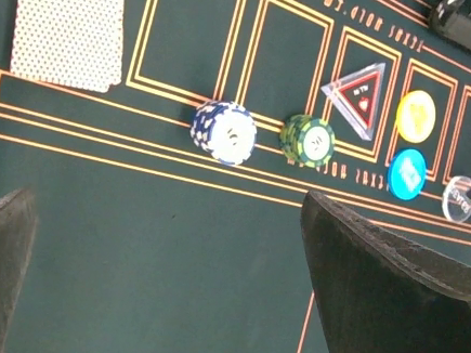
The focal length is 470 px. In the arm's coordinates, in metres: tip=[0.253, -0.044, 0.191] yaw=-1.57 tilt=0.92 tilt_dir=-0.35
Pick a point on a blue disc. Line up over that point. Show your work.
Blue disc: at (407, 167)
Where the gripper would land: (54, 159)
Offset right in the image ≈ 0.342 m
Offset up in the image ≈ -0.015 m
Image right, in the arm's axes = (cos(yaw), sin(yaw)) = (cos(-1.57), sin(-1.57)) = (0.001, -1.000)
Image up, in the arm's axes = (-sin(yaw), cos(yaw)) = (1.000, 0.001)
Move = offset right × image right + offset up × image up = 0.342 × (0.001, -1.000) + (-0.015) × (1.000, 0.001) = (-0.015, -0.342) m
Goal = tip + move = (0.253, -0.044) + (-0.015, -0.342) = (0.238, -0.386) m
Distance to move = √((-0.015)² + (-0.342)²) = 0.342 m
Lined up before moving (within 0.02 m)? 0.342 ≥ 0.02, so no
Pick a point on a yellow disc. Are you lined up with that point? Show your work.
Yellow disc: at (417, 105)
Where the gripper would land: (54, 159)
Offset right in the image ≈ 0.350 m
Offset up in the image ≈ 0.045 m
Image right, in the arm's axes = (cos(yaw), sin(yaw)) = (cos(-1.57), sin(-1.57)) = (0.001, -1.000)
Image up, in the arm's axes = (-sin(yaw), cos(yaw)) = (1.000, 0.001)
Move = offset right × image right + offset up × image up = 0.350 × (0.001, -1.000) + 0.045 × (1.000, 0.001) = (0.045, -0.350) m
Goal = tip + move = (0.253, -0.044) + (0.045, -0.350) = (0.298, -0.394) m
Distance to move = √(0.045² + (-0.350)²) = 0.353 m
Lined up (within 0.02 m)? 0.353 ≥ 0.02, so no
